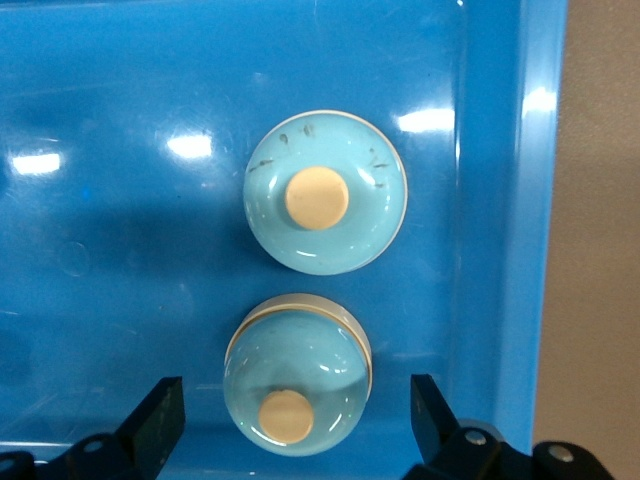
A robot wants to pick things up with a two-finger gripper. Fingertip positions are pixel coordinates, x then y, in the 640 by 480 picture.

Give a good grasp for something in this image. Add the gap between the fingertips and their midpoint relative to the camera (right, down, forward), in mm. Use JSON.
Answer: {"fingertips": [[204, 333], [391, 392]], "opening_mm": 83, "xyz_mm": [-11, 51, 163]}

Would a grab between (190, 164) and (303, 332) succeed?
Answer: No

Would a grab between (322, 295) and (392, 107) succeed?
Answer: Yes

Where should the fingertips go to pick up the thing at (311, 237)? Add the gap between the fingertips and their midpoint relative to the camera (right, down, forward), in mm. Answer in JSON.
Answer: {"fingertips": [[262, 106], [385, 279]], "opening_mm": 81, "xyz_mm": [1, -18, 149]}

